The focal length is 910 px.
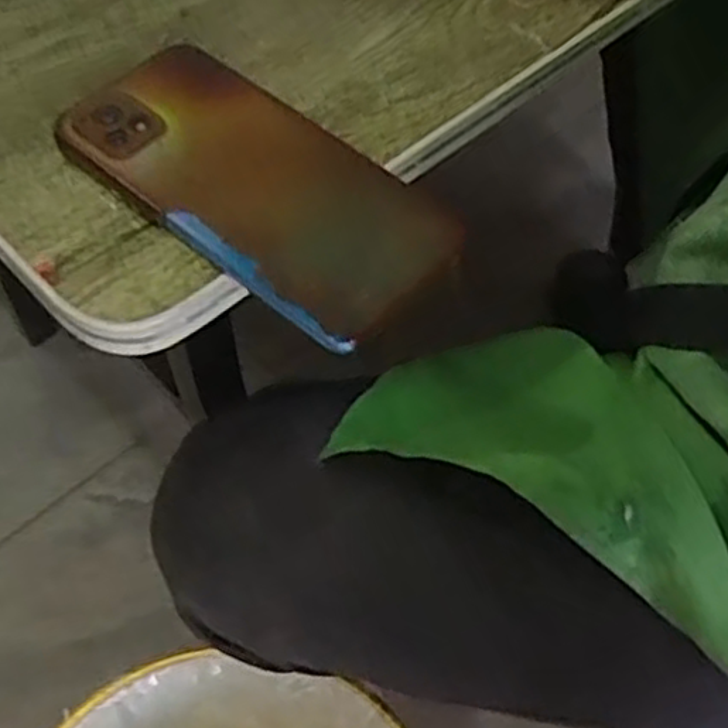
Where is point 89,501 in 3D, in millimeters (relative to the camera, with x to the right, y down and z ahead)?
(-257, 130, 853)

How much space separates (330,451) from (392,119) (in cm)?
14.5

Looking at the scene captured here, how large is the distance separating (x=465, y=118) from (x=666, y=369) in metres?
0.147

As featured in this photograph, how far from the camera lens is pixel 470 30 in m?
0.429

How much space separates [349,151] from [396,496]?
0.145 m

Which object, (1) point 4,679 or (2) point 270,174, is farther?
(1) point 4,679

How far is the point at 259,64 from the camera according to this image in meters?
0.416

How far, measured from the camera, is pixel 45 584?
78.8 cm

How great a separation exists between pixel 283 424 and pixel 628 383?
0.166 metres

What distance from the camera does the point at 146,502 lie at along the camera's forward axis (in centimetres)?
85.6

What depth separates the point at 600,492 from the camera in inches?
13.78

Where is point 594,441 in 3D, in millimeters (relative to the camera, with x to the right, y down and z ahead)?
(99, 34, 388)

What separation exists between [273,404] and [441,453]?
4.20 inches

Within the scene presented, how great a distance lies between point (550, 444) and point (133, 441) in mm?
612

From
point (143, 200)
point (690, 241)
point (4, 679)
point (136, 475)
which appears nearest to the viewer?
point (143, 200)

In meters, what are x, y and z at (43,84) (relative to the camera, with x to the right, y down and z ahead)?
(-0.140, -0.122, 0.406)

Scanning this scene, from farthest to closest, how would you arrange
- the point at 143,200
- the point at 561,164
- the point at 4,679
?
the point at 561,164
the point at 4,679
the point at 143,200

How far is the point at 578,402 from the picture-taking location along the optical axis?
420 millimetres

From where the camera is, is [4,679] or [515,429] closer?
[515,429]

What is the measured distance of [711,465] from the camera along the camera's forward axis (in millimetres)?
393

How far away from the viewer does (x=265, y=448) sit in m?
0.399

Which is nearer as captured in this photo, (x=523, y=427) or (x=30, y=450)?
(x=523, y=427)

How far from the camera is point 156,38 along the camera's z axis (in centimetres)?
42.6
